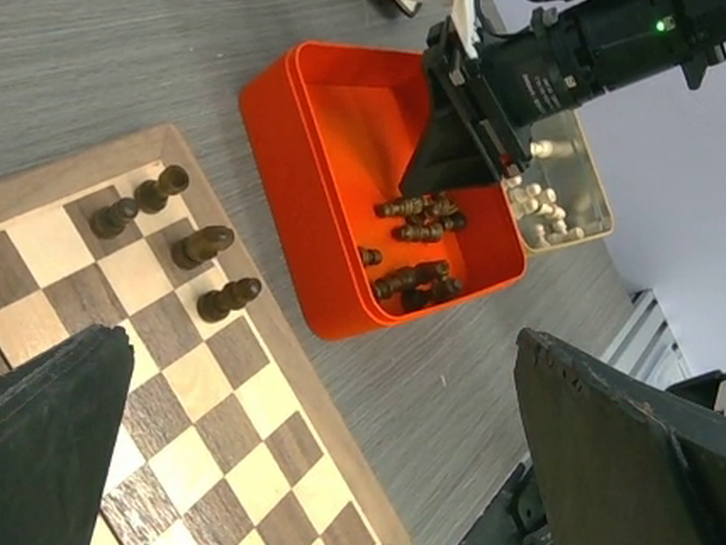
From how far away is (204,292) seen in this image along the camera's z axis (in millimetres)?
349

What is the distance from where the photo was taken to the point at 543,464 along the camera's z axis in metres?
0.132

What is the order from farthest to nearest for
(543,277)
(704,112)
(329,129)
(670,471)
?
(704,112)
(543,277)
(329,129)
(670,471)

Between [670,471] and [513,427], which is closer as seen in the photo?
[670,471]

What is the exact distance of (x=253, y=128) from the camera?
427 millimetres

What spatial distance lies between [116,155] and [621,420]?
29.8 cm

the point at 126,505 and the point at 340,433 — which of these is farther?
the point at 340,433

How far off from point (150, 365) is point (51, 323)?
1.98 inches

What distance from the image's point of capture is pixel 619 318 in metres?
0.739

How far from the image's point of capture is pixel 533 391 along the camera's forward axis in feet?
0.455

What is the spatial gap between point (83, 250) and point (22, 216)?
3.1 centimetres

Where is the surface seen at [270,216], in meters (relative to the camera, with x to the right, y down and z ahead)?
(-0.060, -0.036, 0.427)

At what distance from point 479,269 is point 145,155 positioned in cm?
29.6

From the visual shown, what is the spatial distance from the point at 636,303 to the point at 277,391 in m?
0.567

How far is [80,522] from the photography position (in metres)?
0.119

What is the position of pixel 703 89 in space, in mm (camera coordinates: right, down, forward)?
(350, -189, 692)

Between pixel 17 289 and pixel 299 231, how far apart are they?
17.5cm

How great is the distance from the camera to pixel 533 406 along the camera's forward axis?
0.139 metres

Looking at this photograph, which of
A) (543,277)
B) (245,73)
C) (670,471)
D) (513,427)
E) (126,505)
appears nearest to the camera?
(670,471)

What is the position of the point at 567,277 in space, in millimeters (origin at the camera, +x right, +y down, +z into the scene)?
(206, 5, 681)

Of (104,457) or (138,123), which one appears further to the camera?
(138,123)

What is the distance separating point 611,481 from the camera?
0.102 m

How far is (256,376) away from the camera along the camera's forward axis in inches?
14.07
